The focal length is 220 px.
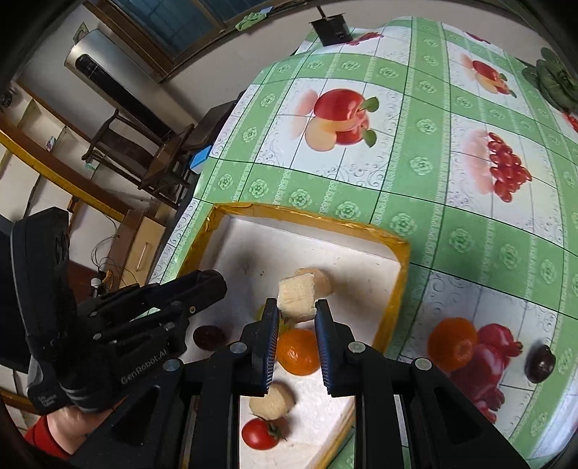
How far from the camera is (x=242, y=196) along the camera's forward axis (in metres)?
0.236

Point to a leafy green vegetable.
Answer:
[552, 80]

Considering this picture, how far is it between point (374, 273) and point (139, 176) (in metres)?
1.741

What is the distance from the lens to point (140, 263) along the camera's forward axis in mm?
1379

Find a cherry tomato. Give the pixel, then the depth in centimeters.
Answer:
(259, 433), 12.4 centimeters

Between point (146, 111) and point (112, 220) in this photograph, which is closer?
point (146, 111)

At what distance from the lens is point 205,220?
209mm

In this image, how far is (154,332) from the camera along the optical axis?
10.0 centimetres

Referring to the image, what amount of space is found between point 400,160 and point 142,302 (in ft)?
0.870

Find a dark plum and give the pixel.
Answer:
[540, 363]

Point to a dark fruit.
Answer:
(208, 337)

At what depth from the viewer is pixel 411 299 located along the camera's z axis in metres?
0.146

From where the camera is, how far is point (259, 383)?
0.066 m

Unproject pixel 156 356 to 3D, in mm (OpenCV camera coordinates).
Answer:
(-69, 54, 85)

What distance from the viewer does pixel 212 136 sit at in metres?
1.029

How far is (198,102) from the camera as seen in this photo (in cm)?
142.7

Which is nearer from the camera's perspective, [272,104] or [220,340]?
[220,340]

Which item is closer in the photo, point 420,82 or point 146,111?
point 420,82

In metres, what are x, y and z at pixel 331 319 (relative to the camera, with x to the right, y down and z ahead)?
(0.017, 0.034, 0.101)

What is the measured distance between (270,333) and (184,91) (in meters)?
1.983
